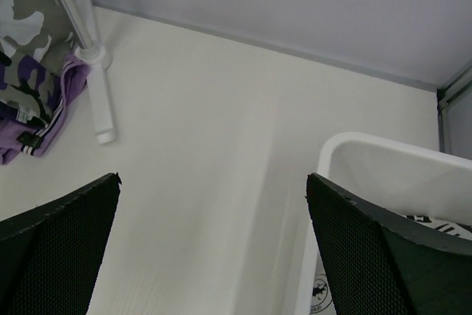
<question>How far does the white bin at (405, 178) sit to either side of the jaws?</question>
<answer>Around 8.8 inches right.</answer>
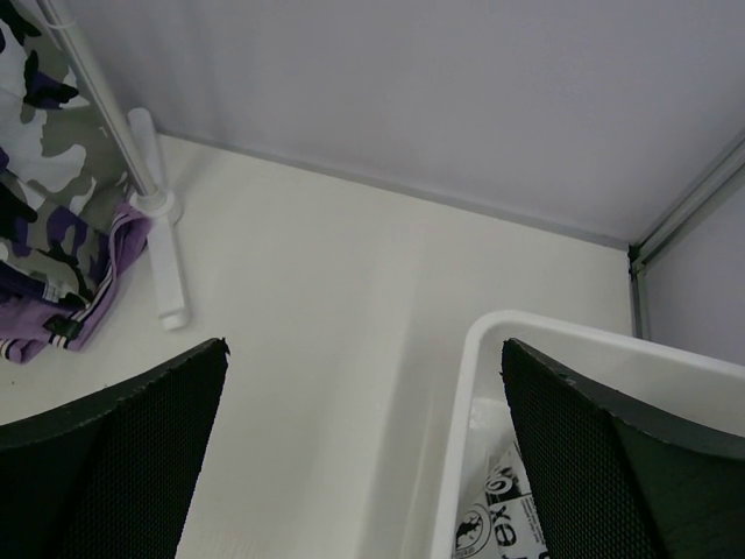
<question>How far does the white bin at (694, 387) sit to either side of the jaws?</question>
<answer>Around 10.8 inches right.</answer>
